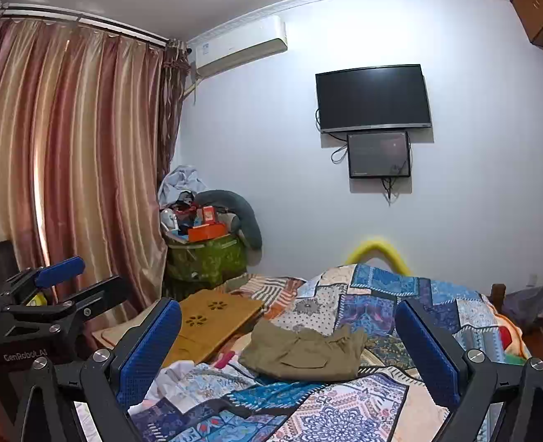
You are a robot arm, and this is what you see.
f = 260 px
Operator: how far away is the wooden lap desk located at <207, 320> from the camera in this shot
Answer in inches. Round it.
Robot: 35 in.
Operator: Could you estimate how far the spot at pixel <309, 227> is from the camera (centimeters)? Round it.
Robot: Looks like 181 cm.
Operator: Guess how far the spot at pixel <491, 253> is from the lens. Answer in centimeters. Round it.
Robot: 123 cm from the camera.
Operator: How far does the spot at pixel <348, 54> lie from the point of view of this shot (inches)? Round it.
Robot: Around 58 in.
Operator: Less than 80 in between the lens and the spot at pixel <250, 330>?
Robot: Yes.
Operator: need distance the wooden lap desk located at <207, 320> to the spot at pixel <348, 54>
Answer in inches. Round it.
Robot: Just about 72 in.
